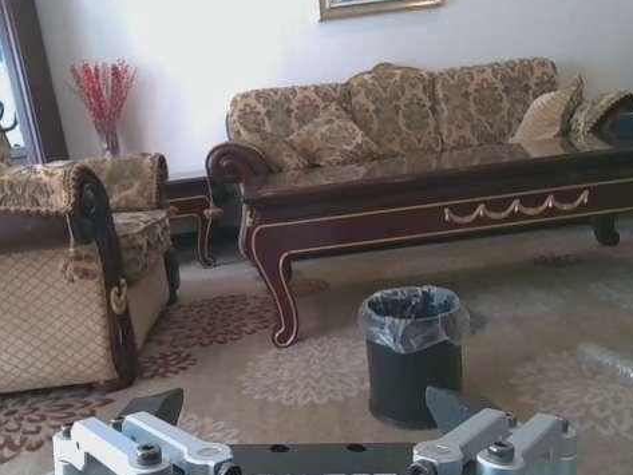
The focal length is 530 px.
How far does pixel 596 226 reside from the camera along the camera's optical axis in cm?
255.7

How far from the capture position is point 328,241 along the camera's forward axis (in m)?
1.628

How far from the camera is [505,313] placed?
5.977 feet

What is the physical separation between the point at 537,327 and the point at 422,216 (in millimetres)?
499

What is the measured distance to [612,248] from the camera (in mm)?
2473

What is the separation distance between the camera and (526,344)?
1563mm

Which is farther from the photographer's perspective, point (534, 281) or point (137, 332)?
point (534, 281)

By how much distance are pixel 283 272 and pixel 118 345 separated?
54.5cm

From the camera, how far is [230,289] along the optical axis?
8.085ft

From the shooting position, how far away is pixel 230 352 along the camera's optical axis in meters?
1.725

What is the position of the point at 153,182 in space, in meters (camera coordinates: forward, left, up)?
(2.165, 0.675, 0.225)

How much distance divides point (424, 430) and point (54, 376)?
1.025 meters

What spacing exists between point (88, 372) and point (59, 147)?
7.955 ft

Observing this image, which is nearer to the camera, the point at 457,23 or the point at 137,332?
the point at 137,332

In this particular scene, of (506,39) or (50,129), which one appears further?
(506,39)

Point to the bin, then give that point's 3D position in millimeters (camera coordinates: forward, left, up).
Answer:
[411,352], at (1095, -196, -240)

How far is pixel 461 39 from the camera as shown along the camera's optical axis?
11.986 ft

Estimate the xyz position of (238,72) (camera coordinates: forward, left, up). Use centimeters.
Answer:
(355.9, 51.8, 108.5)
